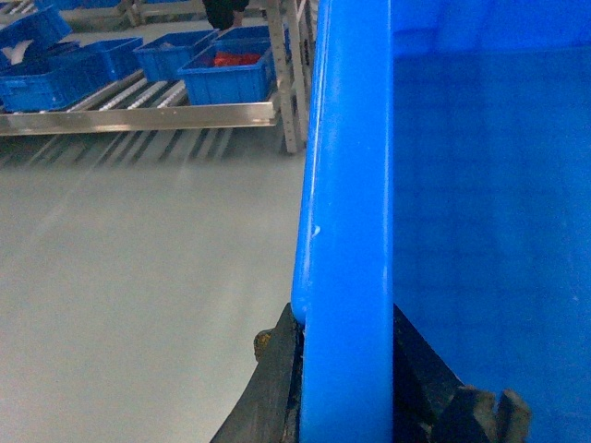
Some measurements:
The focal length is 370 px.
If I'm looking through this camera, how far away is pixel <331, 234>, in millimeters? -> 71 millimeters
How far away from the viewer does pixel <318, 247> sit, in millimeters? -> 70 millimeters
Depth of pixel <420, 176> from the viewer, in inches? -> 9.5 inches
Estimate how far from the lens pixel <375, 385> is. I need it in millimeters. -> 65 millimeters
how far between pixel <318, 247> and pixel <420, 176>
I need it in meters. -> 0.189 meters
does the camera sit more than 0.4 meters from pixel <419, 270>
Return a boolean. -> False
